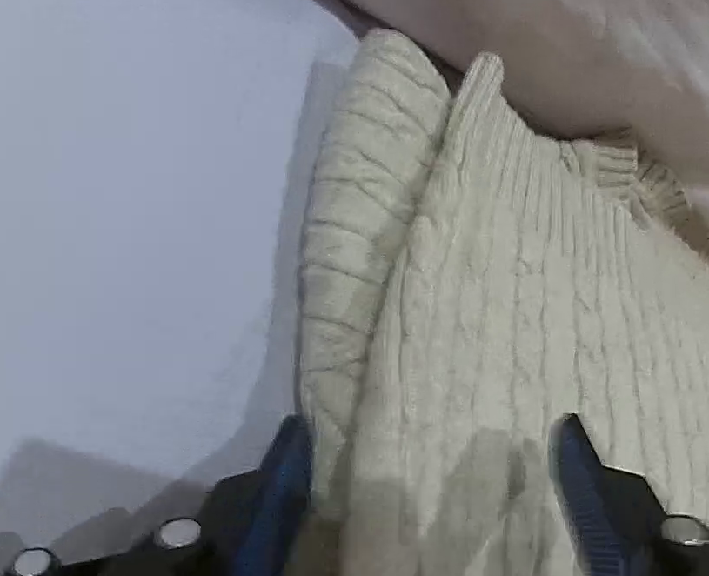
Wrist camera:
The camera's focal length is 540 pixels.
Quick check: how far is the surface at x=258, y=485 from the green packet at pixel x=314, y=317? No green packet visible.
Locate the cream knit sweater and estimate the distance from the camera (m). x=525, y=354, 0.146 meters
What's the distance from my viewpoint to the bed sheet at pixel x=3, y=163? About 0.098 meters.
